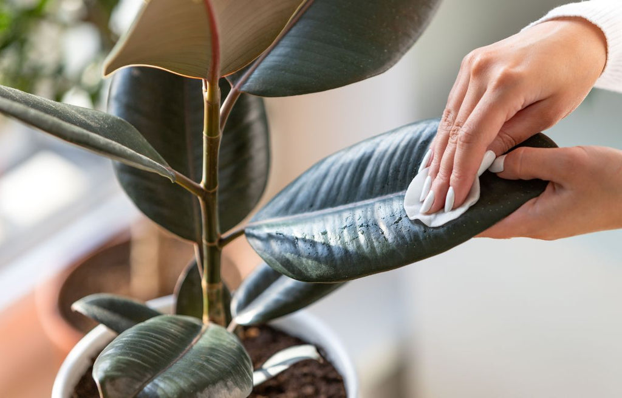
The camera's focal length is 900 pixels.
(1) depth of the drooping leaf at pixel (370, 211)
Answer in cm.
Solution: The depth is 62.3 cm.
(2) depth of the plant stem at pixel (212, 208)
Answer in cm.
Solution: The depth is 67.9 cm.
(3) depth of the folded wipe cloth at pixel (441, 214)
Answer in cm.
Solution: The depth is 58.7 cm.
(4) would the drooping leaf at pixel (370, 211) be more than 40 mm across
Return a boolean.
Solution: true
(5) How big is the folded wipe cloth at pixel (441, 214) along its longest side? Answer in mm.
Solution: Somewhere around 68 mm.
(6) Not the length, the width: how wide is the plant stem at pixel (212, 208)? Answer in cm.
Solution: Just about 1.3 cm.
